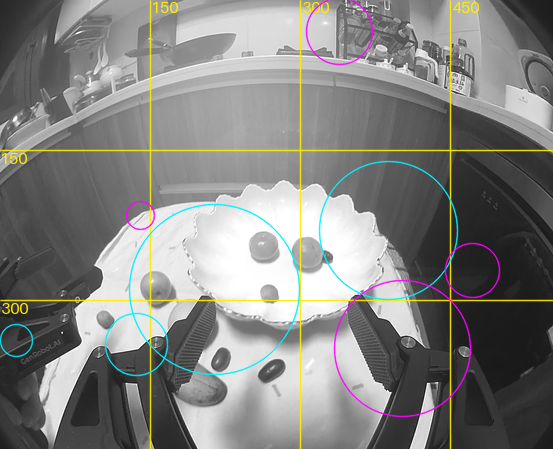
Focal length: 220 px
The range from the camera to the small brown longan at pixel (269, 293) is 27 cm.
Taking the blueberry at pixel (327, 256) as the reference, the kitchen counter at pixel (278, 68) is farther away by 12 cm.
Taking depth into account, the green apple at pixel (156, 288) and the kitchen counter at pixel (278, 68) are 54 cm apart.
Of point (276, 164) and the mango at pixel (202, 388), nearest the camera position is the mango at pixel (202, 388).
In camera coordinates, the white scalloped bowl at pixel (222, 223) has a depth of 36 cm.
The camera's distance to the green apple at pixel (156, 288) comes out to 26 cm.
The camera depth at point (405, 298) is 26 cm.
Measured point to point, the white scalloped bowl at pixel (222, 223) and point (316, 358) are 26 cm apart.
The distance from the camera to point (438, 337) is 50 cm.
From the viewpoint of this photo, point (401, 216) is 68 cm away.
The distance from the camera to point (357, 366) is 20 cm.
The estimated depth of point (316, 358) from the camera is 21 cm.
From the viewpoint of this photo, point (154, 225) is 42 cm away.
